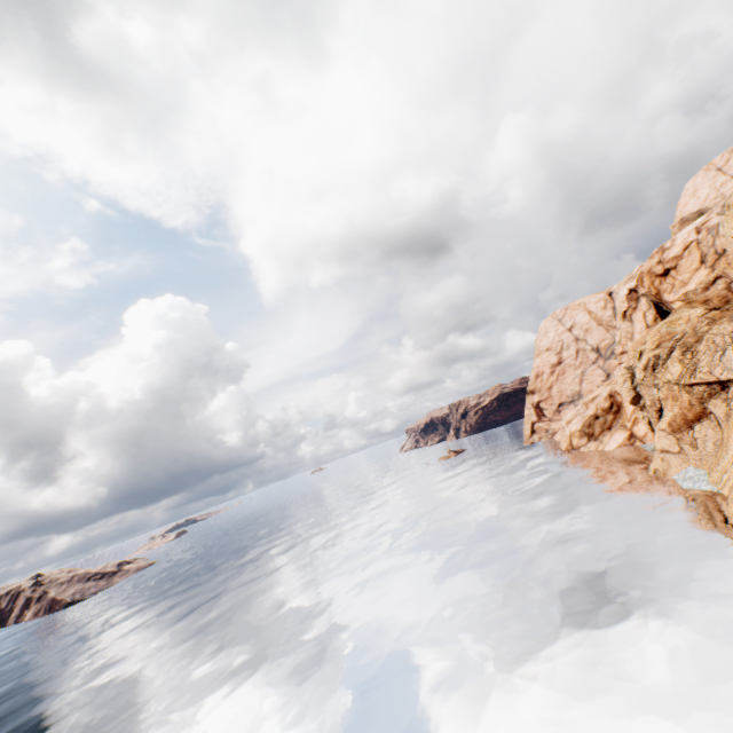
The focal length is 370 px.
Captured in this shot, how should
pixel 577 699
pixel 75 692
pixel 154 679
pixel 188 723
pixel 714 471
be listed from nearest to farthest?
pixel 577 699 < pixel 188 723 < pixel 714 471 < pixel 154 679 < pixel 75 692

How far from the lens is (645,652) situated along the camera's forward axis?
1786cm

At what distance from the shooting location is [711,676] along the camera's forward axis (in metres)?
15.5

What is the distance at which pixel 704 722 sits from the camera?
547 inches

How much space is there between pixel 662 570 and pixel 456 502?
117ft

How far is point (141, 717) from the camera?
95.6 ft

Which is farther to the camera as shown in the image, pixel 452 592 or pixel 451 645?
pixel 452 592

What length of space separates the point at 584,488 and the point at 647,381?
47.5 feet

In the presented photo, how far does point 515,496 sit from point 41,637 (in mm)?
94622

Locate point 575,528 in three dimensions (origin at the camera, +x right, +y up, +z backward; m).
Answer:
(19.18, -14.87, -33.62)

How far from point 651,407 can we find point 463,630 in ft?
111

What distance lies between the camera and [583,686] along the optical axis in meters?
17.3

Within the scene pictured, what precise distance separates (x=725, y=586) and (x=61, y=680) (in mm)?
66568

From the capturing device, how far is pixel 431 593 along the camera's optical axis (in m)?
31.5

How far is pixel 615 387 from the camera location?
59.0m

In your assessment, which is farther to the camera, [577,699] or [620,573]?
[620,573]

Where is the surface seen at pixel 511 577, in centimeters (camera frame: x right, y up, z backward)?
(1158, -1689, -2930)

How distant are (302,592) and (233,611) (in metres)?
10.5

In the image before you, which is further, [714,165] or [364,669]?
[714,165]

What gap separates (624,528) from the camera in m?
30.4

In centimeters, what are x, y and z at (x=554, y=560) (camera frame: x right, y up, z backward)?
(1515, -1561, -2947)

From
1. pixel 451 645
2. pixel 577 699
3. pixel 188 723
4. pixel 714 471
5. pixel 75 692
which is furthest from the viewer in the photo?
pixel 75 692

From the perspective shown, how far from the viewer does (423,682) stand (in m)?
21.5
